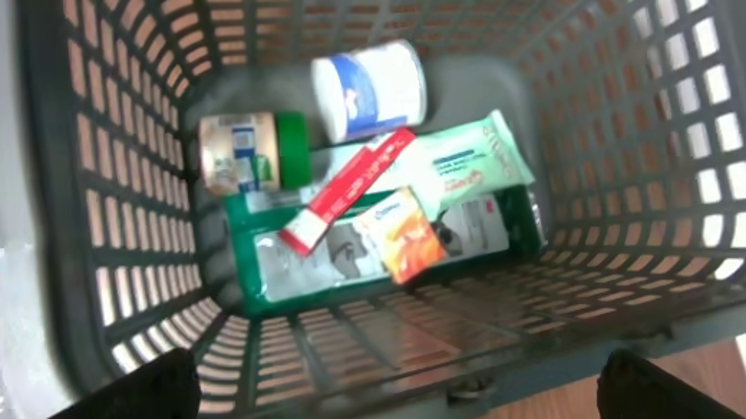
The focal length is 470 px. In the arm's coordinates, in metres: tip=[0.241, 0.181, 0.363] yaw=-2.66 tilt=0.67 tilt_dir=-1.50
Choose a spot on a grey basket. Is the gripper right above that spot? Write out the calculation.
Grey basket: pixel (739, 165)
Where the gripper would land: (279, 300)
Error right in the picture ~ 0.292 m
Error up in the picture ~ 0.100 m
Picture right, in the arm's axes = (cos(yaw), sin(yaw)) = (cos(-2.66), sin(-2.66)) = (-0.886, -0.463)
Picture up, in the arm's axes = (-sin(yaw), cos(yaw)) = (0.463, -0.886)
Move = error right * picture right + error up * picture up = 0.292 * (-0.886, -0.463) + 0.100 * (0.463, -0.886) = (-0.212, -0.224) m
Target = tip + move = (0.241, 0.181) + (-0.212, -0.224) = (0.029, -0.043) m
Length of the move = sqrt((-0.212)**2 + (-0.224)**2) = 0.308 m
Lined up (within 0.02 m)? 0.308 >= 0.02, so no
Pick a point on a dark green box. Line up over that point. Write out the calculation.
Dark green box: pixel (294, 273)
Where the gripper would land: (279, 300)
Error right in the picture ~ 0.013 m
Error up in the picture ~ 0.024 m
Picture right, in the arm's axes = (cos(yaw), sin(yaw)) = (cos(-2.66), sin(-2.66)) = (-0.886, -0.463)
Picture up, in the arm's axes = (-sin(yaw), cos(yaw)) = (0.463, -0.886)
Move = error right * picture right + error up * picture up = 0.013 * (-0.886, -0.463) + 0.024 * (0.463, -0.886) = (0.000, -0.027) m
Target = tip + move = (0.241, 0.181) + (0.000, -0.027) = (0.241, 0.154) m
Length of the move = sqrt(0.000**2 + (-0.027)**2) = 0.027 m
Lined up to begin with (within 0.02 m)? 0.027 >= 0.02, so no
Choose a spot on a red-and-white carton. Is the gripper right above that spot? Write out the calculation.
Red-and-white carton: pixel (349, 190)
Where the gripper would land: (279, 300)
Error right in the picture ~ 0.057 m
Error up in the picture ~ 0.101 m
Picture right, in the arm's axes = (cos(yaw), sin(yaw)) = (cos(-2.66), sin(-2.66)) = (-0.886, -0.463)
Picture up, in the arm's axes = (-sin(yaw), cos(yaw)) = (0.463, -0.886)
Move = error right * picture right + error up * picture up = 0.057 * (-0.886, -0.463) + 0.101 * (0.463, -0.886) = (-0.004, -0.116) m
Target = tip + move = (0.241, 0.181) + (-0.004, -0.116) = (0.237, 0.065) m
Length of the move = sqrt((-0.004)**2 + (-0.116)**2) = 0.116 m
Lined up (within 0.02 m)? 0.116 >= 0.02, so no
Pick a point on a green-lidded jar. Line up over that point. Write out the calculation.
Green-lidded jar: pixel (253, 151)
Where the gripper would land: (279, 300)
Error right in the picture ~ -0.029 m
Error up in the picture ~ 0.117 m
Picture right, in the arm's axes = (cos(yaw), sin(yaw)) = (cos(-2.66), sin(-2.66)) = (-0.886, -0.463)
Picture up, in the arm's axes = (-sin(yaw), cos(yaw)) = (0.463, -0.886)
Move = error right * picture right + error up * picture up = -0.029 * (-0.886, -0.463) + 0.117 * (0.463, -0.886) = (0.080, -0.090) m
Target = tip + move = (0.241, 0.181) + (0.080, -0.090) = (0.321, 0.091) m
Length of the move = sqrt(0.080**2 + (-0.090)**2) = 0.120 m
Lined up to begin with (within 0.02 m)? 0.120 >= 0.02, so no
